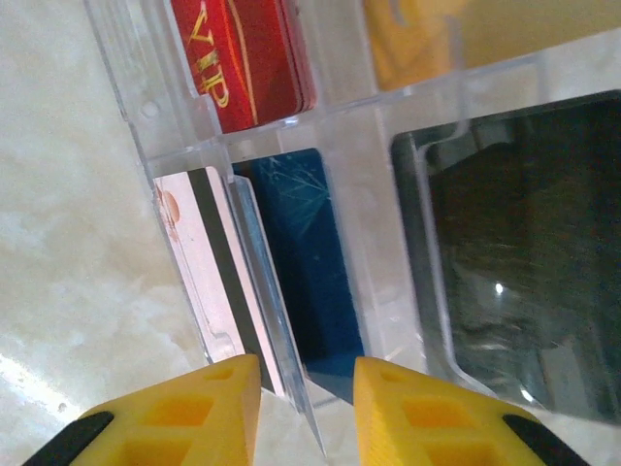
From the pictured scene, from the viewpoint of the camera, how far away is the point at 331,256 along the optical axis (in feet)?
0.354

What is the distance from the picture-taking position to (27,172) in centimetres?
14.4

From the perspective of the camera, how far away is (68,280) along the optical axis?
0.509ft

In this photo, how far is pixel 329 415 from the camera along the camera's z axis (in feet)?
0.673

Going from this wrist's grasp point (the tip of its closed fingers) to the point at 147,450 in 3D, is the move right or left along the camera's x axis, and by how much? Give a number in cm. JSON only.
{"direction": "left", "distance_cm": 2.5}

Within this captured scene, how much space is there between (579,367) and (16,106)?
0.197 metres

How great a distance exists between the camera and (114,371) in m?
0.168

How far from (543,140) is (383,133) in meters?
0.107

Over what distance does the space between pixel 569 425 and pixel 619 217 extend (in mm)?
260

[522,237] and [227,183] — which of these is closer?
[522,237]

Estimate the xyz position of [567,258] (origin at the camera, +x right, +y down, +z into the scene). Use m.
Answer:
(0.060, 0.005, 0.086)

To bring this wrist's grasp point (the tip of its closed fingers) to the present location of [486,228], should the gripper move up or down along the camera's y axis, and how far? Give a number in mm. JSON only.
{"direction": "up", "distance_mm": 36}

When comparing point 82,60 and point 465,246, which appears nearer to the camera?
point 465,246

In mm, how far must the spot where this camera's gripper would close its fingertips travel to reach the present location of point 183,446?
41

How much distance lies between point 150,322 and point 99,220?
0.161ft

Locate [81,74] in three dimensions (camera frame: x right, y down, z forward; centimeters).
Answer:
(-8.4, -6.2, 14.3)

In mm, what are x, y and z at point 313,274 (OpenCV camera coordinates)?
(3, 11, 111)

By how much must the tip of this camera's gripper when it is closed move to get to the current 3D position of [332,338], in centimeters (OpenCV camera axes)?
(0.8, -0.4, 2.0)

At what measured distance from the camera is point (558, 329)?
9.2 centimetres

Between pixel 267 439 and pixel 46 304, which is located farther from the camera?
pixel 267 439

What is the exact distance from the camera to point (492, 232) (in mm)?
93

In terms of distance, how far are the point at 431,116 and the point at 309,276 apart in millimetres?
123

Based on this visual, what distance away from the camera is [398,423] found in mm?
61

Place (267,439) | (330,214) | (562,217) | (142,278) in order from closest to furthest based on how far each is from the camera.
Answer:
(562,217) < (330,214) < (142,278) < (267,439)

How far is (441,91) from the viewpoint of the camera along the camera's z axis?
189 millimetres

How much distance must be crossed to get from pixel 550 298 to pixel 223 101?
0.328ft

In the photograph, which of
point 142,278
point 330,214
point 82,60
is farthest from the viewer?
point 142,278
